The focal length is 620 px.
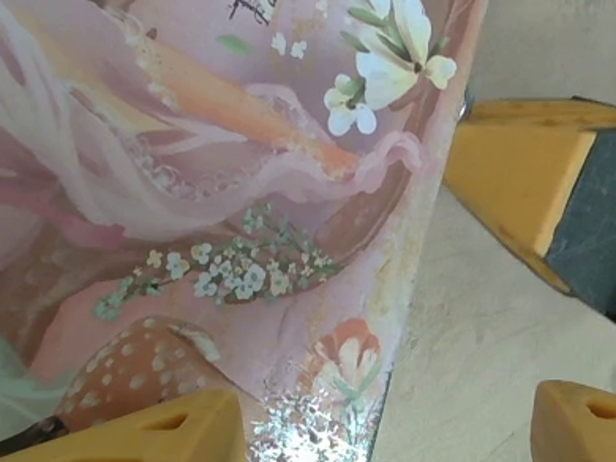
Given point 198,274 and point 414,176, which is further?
point 414,176

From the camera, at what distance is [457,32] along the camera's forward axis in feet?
0.436

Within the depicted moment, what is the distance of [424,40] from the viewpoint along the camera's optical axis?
127 mm

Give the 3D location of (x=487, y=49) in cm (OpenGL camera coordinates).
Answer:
(8.3, 8.4, -27.3)

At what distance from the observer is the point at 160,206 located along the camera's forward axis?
0.312ft

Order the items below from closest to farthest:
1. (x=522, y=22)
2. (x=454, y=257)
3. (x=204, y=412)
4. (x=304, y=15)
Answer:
(x=204, y=412) → (x=304, y=15) → (x=454, y=257) → (x=522, y=22)

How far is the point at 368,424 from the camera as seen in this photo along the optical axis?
122 millimetres

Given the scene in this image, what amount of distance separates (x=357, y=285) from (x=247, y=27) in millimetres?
51

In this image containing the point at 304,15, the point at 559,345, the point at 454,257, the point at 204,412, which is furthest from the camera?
the point at 559,345

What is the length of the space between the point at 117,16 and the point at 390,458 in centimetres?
20.5

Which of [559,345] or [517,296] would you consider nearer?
[517,296]

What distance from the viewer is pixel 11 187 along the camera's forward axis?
0.083 m

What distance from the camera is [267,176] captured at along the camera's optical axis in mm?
106

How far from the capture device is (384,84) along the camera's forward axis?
0.398 ft

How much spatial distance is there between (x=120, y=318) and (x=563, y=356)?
0.284 meters

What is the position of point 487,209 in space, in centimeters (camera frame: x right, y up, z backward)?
(4.9, 0.6, -16.4)

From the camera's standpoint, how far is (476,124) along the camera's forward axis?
0.542 ft

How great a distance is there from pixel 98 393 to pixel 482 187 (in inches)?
4.39

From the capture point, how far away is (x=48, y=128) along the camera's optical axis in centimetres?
8.5

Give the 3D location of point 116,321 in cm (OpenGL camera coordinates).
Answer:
(-2.7, -1.3, -9.2)

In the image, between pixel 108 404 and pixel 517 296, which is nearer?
pixel 108 404

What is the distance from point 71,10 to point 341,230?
0.189ft

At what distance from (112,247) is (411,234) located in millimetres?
61
